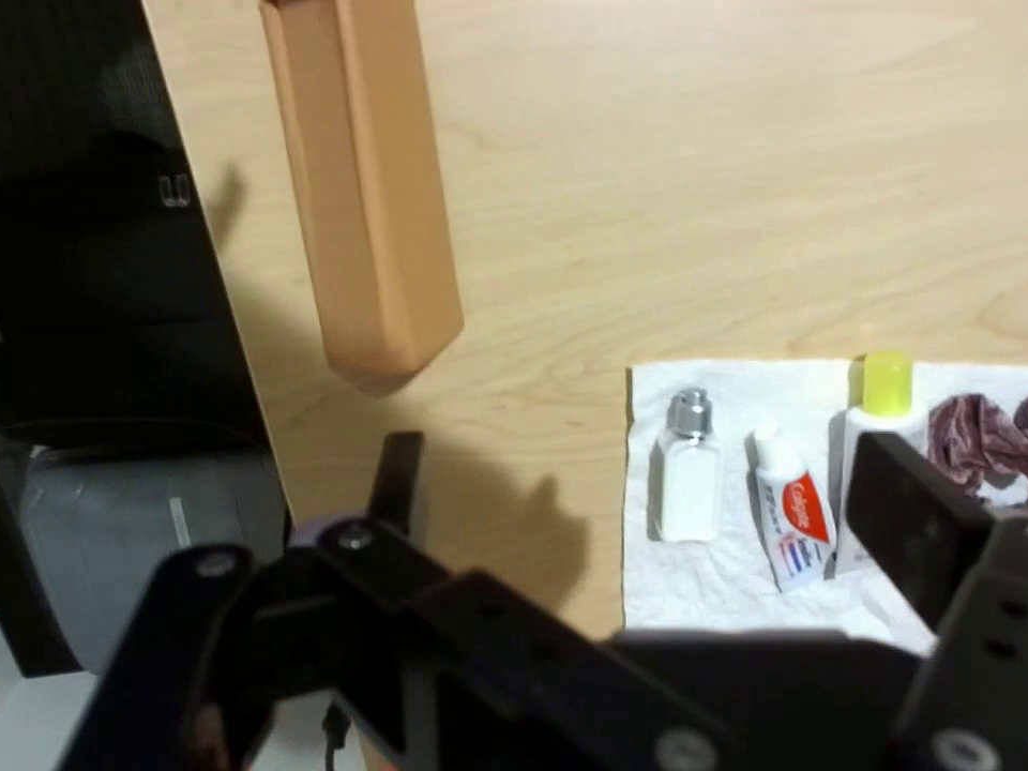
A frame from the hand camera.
Query: Which way, right or left, should the white-and-red toothpaste tube be shifted to be centred horizontally in the image?
Result: Left.
Query: In this wrist photo, which way must the small white bottle be shifted sideways to sit at the horizontal centre?
Result: Left.
Query: Does the white cloth seen at x=707, y=593 have to shift right or left so it's in the horizontal middle of the photo?
Result: Left.
Query: If the fingers spread to 5 cm, is the small white bottle too wide for them? Reply YES or NO.
Result: NO.
